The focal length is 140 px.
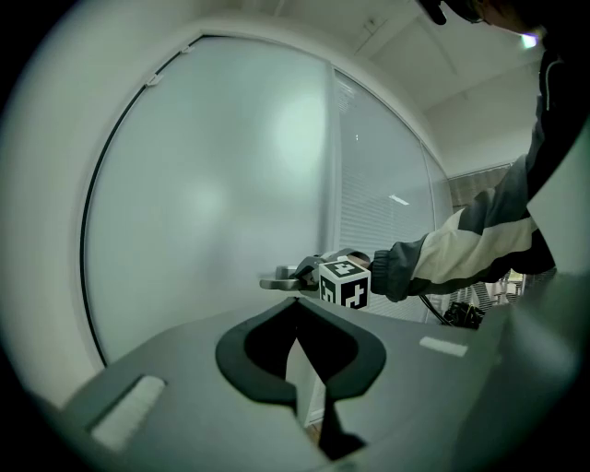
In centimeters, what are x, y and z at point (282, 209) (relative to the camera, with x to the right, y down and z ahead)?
(-4.1, -7.7, 44.1)

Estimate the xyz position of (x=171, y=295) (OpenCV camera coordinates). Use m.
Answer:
(-0.357, 0.178, 0.301)

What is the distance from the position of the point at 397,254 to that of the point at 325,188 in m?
0.358

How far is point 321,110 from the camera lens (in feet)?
1.716

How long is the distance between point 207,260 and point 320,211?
15.45 inches

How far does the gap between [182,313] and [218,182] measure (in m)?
0.409

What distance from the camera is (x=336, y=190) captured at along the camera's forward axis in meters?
0.492

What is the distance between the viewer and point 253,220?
406mm

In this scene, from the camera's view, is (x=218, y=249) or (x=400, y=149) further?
(x=400, y=149)

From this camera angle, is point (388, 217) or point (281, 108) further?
point (388, 217)

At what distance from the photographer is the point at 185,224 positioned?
1.085ft

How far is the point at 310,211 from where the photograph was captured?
1.563 ft

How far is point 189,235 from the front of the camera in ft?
1.095

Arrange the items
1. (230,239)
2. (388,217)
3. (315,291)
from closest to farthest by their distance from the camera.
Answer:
1. (315,291)
2. (230,239)
3. (388,217)

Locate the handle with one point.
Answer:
[277, 281]

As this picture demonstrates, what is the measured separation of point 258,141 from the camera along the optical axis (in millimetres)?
417

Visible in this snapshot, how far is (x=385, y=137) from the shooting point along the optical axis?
2.289ft

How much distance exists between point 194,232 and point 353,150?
69.5 centimetres
